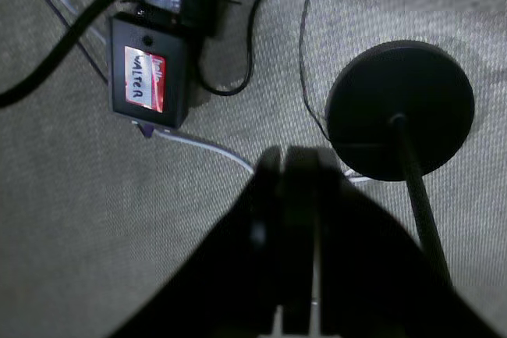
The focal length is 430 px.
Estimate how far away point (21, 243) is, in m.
0.85
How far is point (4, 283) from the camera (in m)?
0.94
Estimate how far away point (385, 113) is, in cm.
59.7
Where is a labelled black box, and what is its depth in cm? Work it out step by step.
Pixel: (149, 80)
Opposite edges: (149, 24), (149, 122)
Span in the image = 122 - 24 = 98 px
True span: about 12.2 cm
Depth = focal length * true span / span in the image = 430 * 12.2 / 98 = 53.5 cm
